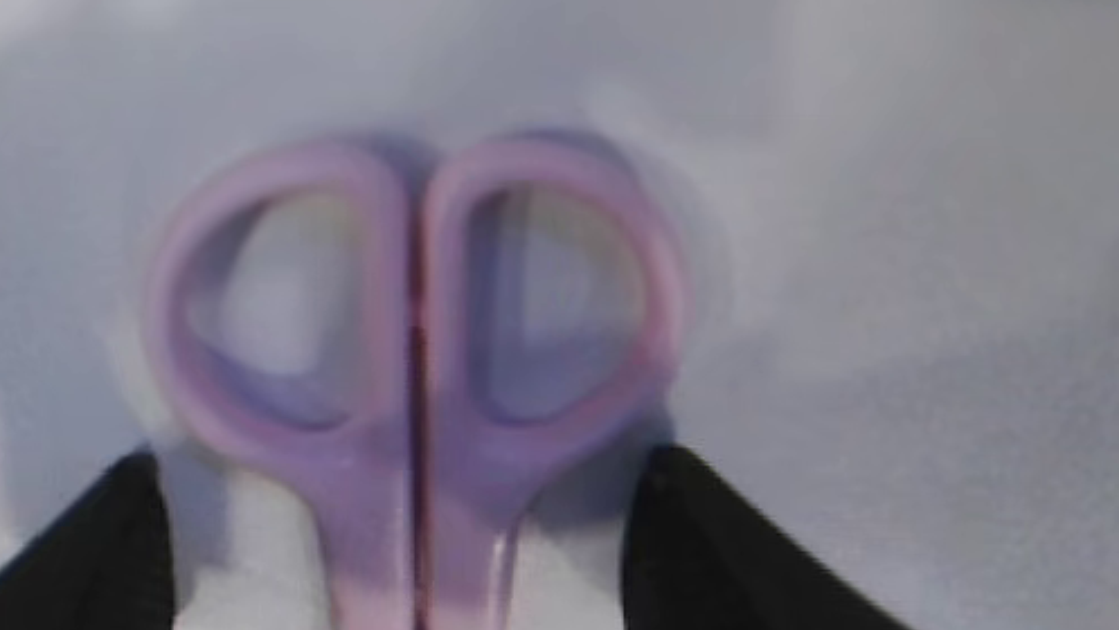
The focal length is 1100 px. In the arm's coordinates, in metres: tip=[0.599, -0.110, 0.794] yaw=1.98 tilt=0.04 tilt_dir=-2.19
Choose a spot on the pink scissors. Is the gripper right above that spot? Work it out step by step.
Pink scissors: pixel (419, 406)
Going straight down, the gripper lands at: (393, 480)
Gap right in the image ≈ 0.003 m
Gap up in the image ≈ 0.012 m
Image right, in the arm's axes = (cos(yaw), sin(yaw)) = (cos(1.98), sin(1.98)) = (-0.398, 0.917)
Image up, in the arm's axes = (-sin(yaw), cos(yaw)) = (-0.917, -0.398)
Move = gap right × image right + gap up × image up = 0.003 × (-0.398, 0.917) + 0.012 × (-0.917, -0.398) = (-0.012, -0.002) m
New position = tip + move = (0.599, -0.110) + (-0.012, -0.002) = (0.587, -0.112) m
Length of the move = √((-0.012)² + (-0.002)²) = 0.012 m
Lined up (within 0.02 m)? 0.012 < 0.02, so yes
